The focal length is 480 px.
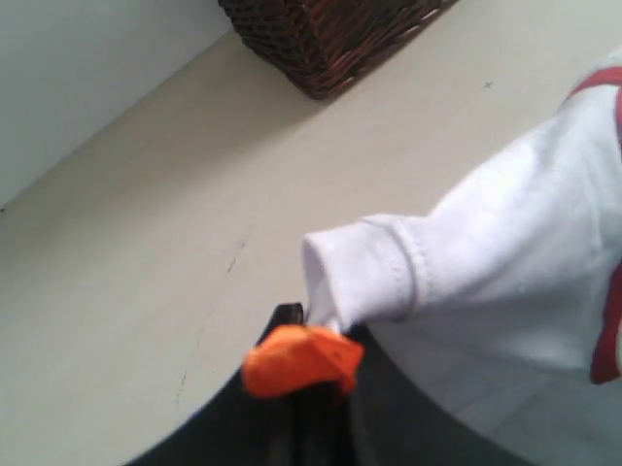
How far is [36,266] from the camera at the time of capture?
59.6 centimetres

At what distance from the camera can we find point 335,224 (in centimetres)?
46.1

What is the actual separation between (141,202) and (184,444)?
561 millimetres

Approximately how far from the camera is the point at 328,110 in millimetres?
551

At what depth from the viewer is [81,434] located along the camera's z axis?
0.445m

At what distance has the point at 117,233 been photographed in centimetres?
57.5

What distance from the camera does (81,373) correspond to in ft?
1.582

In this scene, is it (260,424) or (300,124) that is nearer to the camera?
(260,424)

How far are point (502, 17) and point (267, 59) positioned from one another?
28.9cm

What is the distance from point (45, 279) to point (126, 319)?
15.4 cm

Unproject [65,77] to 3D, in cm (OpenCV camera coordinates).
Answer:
(-32.1, -17.8, 63.6)

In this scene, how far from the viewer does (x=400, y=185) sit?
0.451m

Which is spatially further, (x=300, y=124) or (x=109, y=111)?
(x=109, y=111)

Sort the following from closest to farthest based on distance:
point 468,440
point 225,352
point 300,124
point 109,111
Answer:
point 468,440, point 225,352, point 300,124, point 109,111

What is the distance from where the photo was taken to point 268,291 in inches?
17.77

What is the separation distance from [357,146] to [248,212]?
0.136 metres

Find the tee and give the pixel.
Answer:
(505,252)

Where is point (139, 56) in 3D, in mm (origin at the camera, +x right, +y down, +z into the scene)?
(-237, -217, 674)
